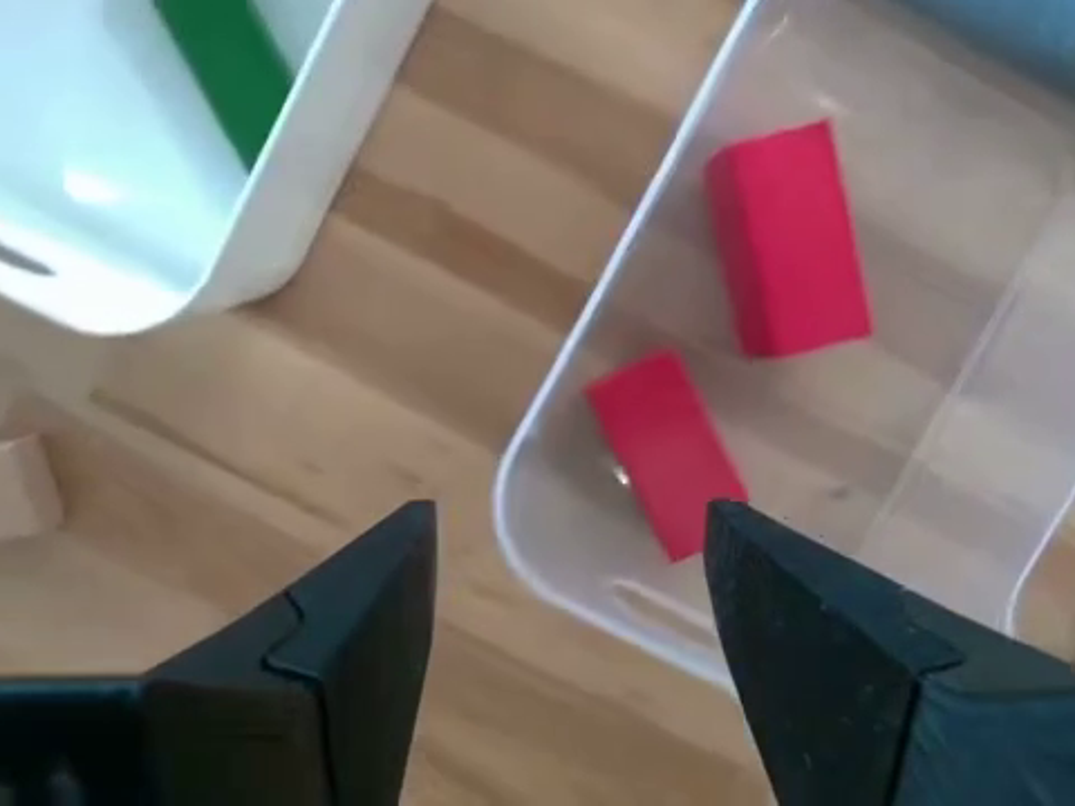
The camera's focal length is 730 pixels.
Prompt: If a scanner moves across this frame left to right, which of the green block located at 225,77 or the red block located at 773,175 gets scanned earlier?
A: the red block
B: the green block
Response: B

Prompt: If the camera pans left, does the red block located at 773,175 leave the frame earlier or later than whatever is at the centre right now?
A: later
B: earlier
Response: B

